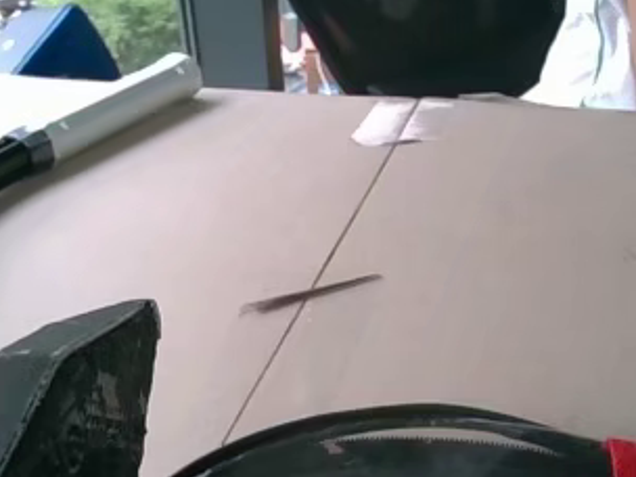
Seen from the camera, pixel (337, 425) lies at a depth of 277 mm.
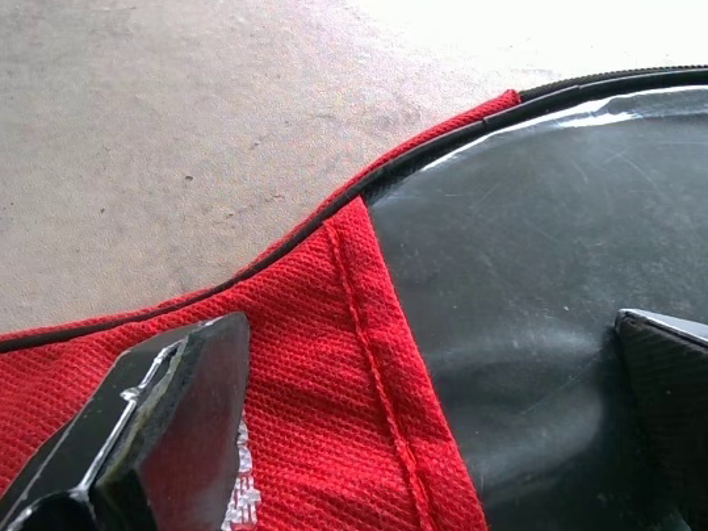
Seen from the camera, pixel (243, 137) lies at a depth of 144 mm.
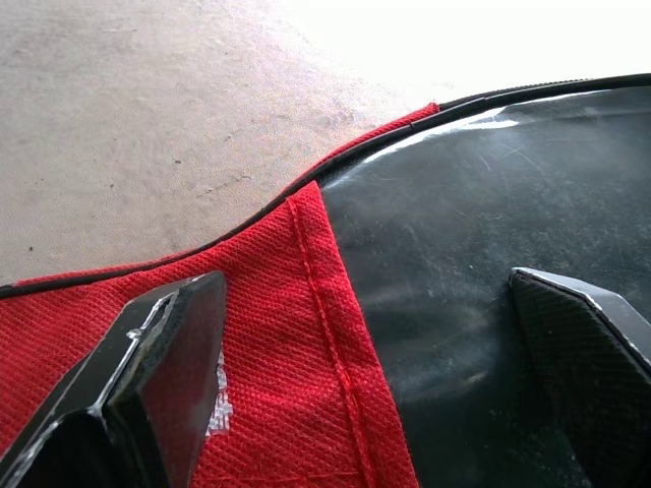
Seen from the camera, pixel (176, 361) lies at a depth of 67 mm.
